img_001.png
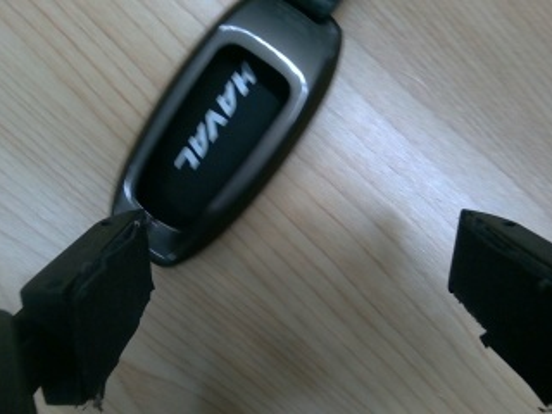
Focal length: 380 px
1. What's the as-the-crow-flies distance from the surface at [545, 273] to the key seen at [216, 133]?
Somewhere around 88 millimetres.
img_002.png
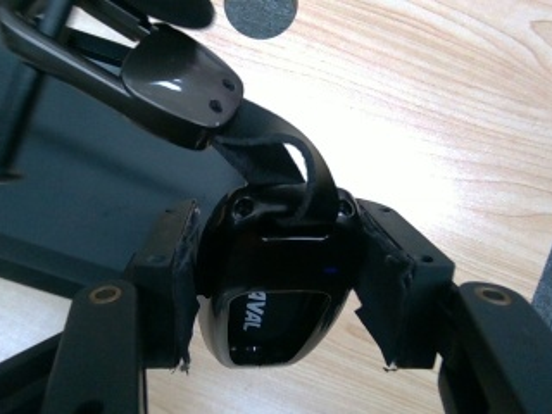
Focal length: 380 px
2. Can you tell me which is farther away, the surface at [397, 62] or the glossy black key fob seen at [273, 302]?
The more distant is the surface at [397, 62].
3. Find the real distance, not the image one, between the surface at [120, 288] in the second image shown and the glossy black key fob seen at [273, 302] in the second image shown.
The distance is about 37 millimetres.
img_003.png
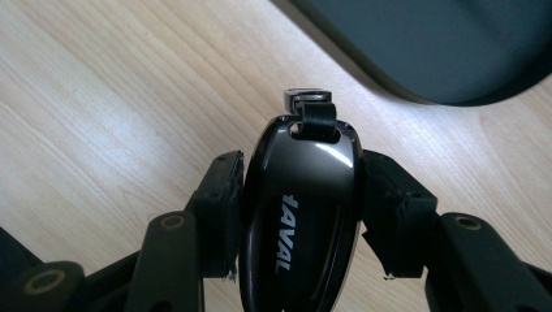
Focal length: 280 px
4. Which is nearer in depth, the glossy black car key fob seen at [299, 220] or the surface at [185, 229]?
That would be the surface at [185, 229].
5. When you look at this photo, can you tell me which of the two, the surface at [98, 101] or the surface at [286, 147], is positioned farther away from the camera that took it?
The surface at [98, 101] is farther.
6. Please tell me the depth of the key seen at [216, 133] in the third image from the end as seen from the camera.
It's roughly 114 millimetres from the lens.
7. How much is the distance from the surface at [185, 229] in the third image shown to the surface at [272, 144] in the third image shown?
35 millimetres
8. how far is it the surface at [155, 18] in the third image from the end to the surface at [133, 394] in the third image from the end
approx 128 millimetres
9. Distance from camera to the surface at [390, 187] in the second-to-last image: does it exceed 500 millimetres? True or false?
False
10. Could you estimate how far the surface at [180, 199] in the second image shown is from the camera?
Approximately 246 millimetres.
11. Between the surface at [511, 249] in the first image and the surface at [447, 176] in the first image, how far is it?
About 52 millimetres.
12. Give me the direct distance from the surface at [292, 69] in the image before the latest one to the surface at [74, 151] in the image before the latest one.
The distance is about 155 millimetres.
